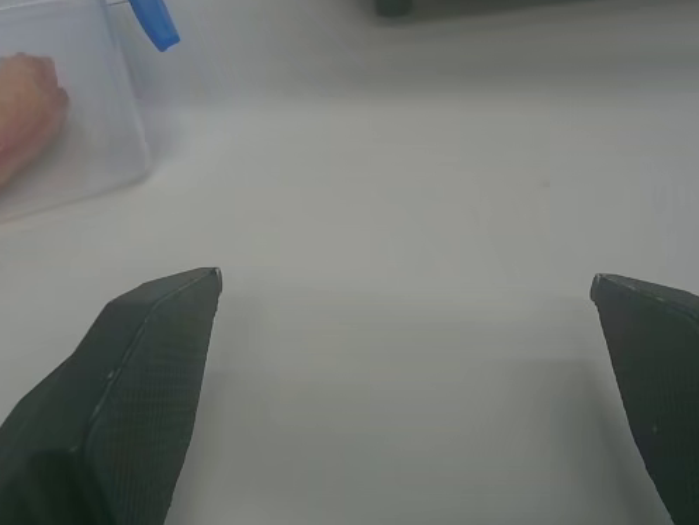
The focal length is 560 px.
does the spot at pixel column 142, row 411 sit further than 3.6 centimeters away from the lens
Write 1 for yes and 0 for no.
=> 1
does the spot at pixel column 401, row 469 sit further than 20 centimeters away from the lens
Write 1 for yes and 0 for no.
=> 0
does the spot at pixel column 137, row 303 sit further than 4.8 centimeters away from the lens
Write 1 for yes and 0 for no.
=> 1
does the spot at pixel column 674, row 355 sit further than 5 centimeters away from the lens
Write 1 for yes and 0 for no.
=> 1
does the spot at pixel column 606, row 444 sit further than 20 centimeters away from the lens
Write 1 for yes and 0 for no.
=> 0
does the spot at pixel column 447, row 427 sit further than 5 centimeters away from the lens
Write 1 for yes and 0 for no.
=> 1
